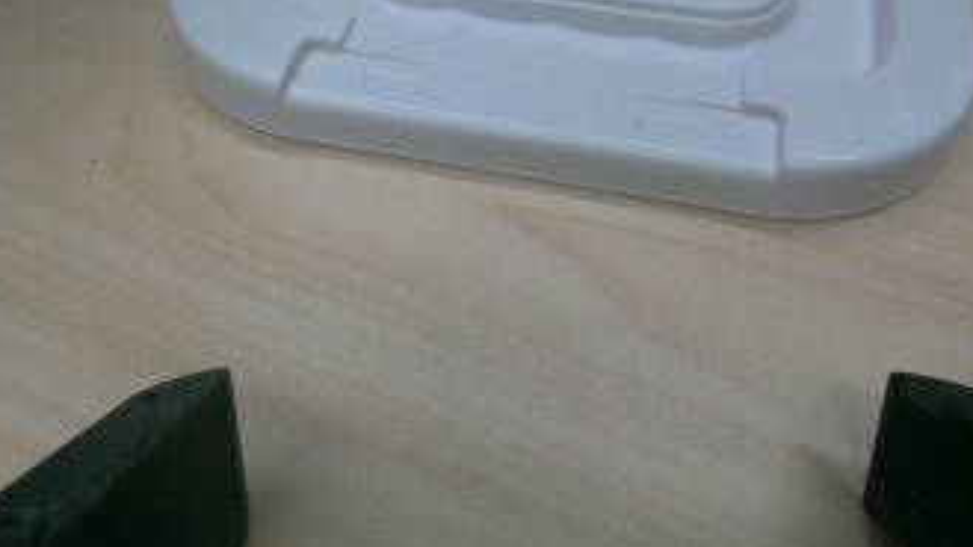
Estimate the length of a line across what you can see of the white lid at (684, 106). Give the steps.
Real size ≈ 14.4 cm
Edge pixels: (220, 106), (971, 106)
Apparent size = 971 - 220 = 751 px
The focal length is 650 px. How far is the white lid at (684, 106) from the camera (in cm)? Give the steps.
Distance = focal length · real size / apparent size = 650 · 14.4 / 751 = 12.5 cm
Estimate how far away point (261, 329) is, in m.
0.111
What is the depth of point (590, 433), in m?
0.102
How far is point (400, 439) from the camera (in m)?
0.101
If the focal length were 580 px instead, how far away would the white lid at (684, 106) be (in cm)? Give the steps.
Distance = focal length · real size / apparent size = 580 · 14.4 / 751 = 11.1 cm
